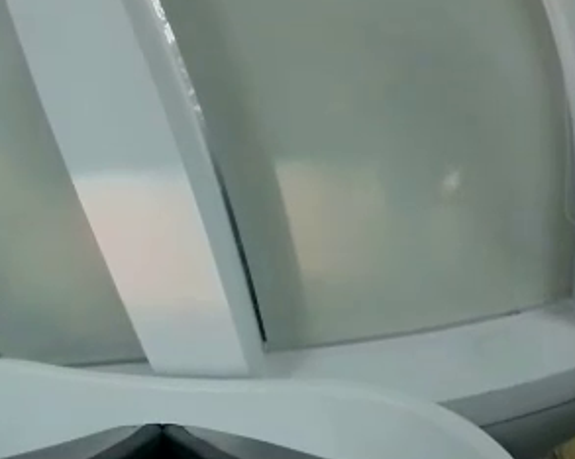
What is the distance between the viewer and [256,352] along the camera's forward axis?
1.879ft

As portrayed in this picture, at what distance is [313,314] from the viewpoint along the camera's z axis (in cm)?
68.9

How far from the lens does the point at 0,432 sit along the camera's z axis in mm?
411

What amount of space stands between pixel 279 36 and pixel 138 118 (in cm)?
31.7

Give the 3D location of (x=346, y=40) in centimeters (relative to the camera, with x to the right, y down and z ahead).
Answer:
(12.8, -34.8, 54.9)

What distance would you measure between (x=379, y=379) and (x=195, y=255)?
1.485ft

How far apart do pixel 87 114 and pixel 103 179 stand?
11.2 cm

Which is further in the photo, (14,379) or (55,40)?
(14,379)

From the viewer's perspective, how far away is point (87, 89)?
382mm

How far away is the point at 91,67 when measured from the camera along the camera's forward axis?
1.227 ft

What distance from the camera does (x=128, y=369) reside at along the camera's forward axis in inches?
26.46

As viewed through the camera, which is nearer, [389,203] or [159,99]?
[159,99]

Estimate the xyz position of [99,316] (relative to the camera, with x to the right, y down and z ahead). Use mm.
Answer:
(-502, 238, 670)

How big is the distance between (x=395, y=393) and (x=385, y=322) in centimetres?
25.8

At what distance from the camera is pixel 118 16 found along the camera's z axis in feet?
1.180

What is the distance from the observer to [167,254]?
46.3 cm

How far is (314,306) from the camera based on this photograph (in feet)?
2.245

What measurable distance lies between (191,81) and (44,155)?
40.3 centimetres

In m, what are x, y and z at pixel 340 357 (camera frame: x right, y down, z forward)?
(0.133, 0.284, 0.667)

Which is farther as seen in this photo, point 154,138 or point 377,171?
point 377,171

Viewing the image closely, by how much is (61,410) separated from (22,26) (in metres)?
0.834
